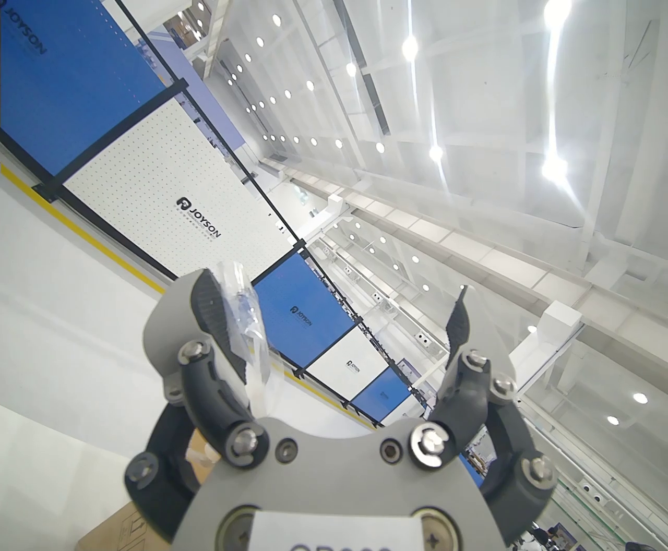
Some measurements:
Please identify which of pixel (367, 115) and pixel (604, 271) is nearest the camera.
pixel (604, 271)
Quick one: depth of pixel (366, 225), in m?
13.98 metres
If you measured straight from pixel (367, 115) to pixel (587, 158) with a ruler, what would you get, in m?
7.44 metres
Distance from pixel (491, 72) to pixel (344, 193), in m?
8.80 metres
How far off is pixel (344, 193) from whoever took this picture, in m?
13.86 metres
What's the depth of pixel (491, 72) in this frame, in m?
5.81 metres
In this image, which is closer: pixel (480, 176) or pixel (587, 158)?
pixel (587, 158)
